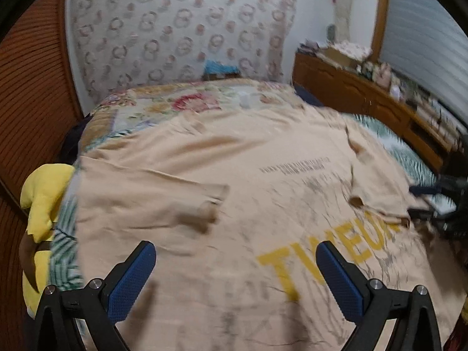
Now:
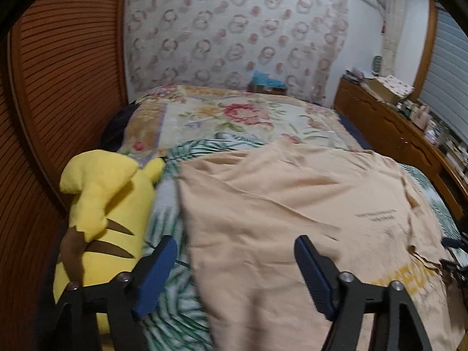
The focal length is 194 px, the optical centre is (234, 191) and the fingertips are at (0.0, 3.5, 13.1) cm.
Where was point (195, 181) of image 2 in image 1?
[89, 169]
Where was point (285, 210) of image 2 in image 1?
[162, 176]
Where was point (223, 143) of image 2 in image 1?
[129, 131]
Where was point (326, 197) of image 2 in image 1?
[221, 157]
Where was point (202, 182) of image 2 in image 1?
[94, 168]
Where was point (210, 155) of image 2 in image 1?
[106, 144]
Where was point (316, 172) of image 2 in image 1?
[215, 134]
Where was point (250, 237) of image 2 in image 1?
[122, 207]
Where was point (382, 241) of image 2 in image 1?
[299, 195]
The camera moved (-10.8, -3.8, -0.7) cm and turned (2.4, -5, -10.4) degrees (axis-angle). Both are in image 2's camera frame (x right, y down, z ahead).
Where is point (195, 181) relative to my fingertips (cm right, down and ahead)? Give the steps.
Same point in image 1: (89, 169)
Lens distortion: too large to triangulate
Estimated depth ≈ 20.9 cm
Right of the camera = (x - centre x) × depth / focal length = (195 - 234) × 20.9 / 194 = -4.2 cm
Down from the camera = (y - centre y) × depth / focal length = (181 - 191) × 20.9 / 194 = -1.1 cm
From the fingertips = (right, down, depth) - fingertips = (-4.2, -1.1, 20.9) - (0.0, 3.5, 13.1) = (-4.2, -4.6, 7.8) cm
Between the fingers? no
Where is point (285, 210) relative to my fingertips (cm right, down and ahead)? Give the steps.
Same point in image 1: (162, 176)
Lens distortion: small
Without the rotation = (162, 176) rotated by (-2.4, 5, 10.4) degrees = (184, 174)
Disparity in x = 184 - 285 = -101 px
Pixels from centre = 184 - 234 = -50 px
Depth = (focal length × move right - pixels from centre × move ahead) / disparity = (194 × (-10.8) - (-50) × (-0.7)) / (-101) = (-2095.2 - 35) / (-101) = -2130.2 / (-101) = 21.1 cm
Right of the camera = (x - centre x) × depth / focal length = (285 - 234) × 21.1 / 194 = 5.5 cm
Down from the camera = (y - centre y) × depth / focal length = (210 - 191) × 21.1 / 194 = 2.1 cm
From the fingertips = (right, down, depth) - fingertips = (5.5, 2.1, 21.1) - (0.0, 3.5, 13.1) = (5.5, -1.4, 8.0) cm
Between the fingers? no
